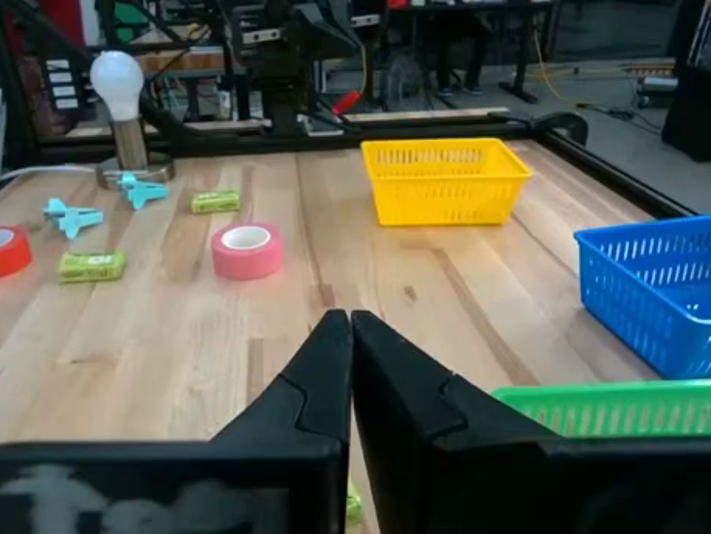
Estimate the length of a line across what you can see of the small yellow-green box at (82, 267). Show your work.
Real size ≈ 5.4 cm
Opposite edges: (59, 268), (124, 266)
Size in pixels = sqrt((124 - 59)^2 + (268 - 266)^2) = 65 px
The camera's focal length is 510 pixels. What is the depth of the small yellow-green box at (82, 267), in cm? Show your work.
Depth = focal length * real size / size in pixels = 510 * 5.4 / 65 = 42.4 cm
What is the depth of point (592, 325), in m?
0.360
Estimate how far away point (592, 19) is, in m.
4.151
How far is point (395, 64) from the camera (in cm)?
347.1
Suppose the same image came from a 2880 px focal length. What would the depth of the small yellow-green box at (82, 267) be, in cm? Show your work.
Depth = focal length * real size / size in pixels = 2880 * 5.4 / 65 = 239.3 cm
